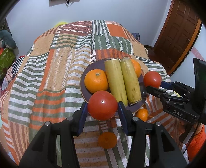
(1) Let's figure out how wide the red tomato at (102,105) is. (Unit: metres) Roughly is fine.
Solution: About 0.04 meters, judging by the image.
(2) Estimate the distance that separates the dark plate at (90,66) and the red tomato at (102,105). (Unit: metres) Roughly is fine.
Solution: Roughly 0.17 meters in a straight line.
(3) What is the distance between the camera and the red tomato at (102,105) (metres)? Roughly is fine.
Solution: The red tomato at (102,105) sits about 0.11 meters away.
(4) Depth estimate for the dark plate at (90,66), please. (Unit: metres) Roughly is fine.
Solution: Somewhere near 0.25 meters.
